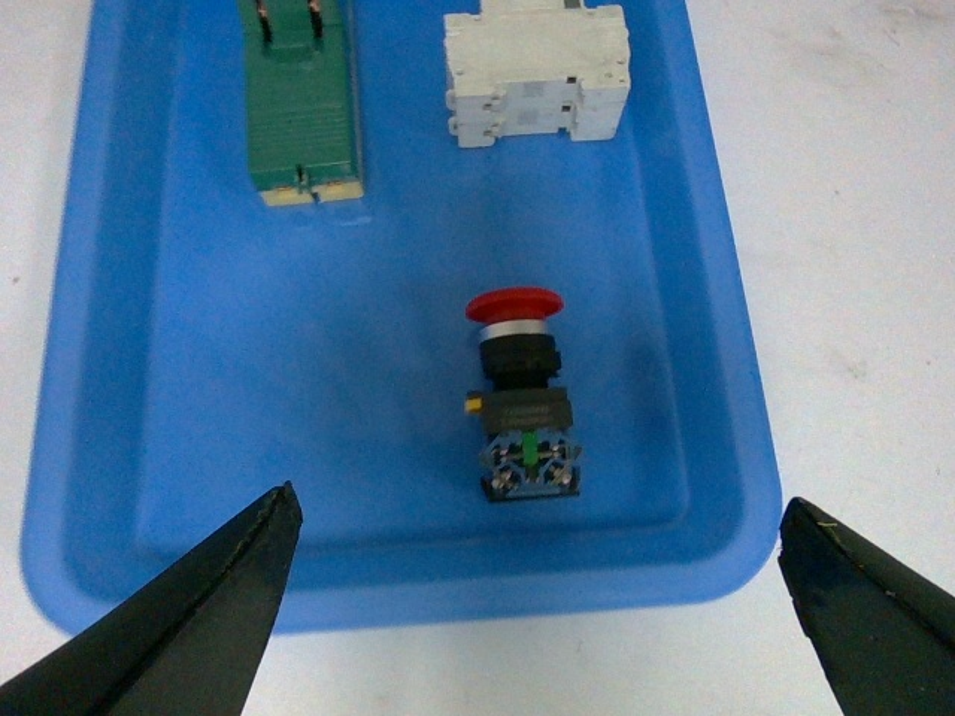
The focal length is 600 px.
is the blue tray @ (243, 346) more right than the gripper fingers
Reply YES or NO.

NO.

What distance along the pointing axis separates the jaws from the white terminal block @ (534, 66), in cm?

Approx. 19.5 cm.

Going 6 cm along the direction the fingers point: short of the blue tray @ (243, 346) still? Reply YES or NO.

YES.

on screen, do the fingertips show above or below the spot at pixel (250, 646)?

The fingertips appear above the spot at pixel (250, 646) in the frame.

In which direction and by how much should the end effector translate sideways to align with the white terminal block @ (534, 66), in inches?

Roughly 0.6 in right.

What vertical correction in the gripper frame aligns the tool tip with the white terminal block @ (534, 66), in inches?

You'd move 2.1 in up.

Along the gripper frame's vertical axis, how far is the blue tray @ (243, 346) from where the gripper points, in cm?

It's 4.8 cm down.

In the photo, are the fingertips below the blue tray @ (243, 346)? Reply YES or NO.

YES.

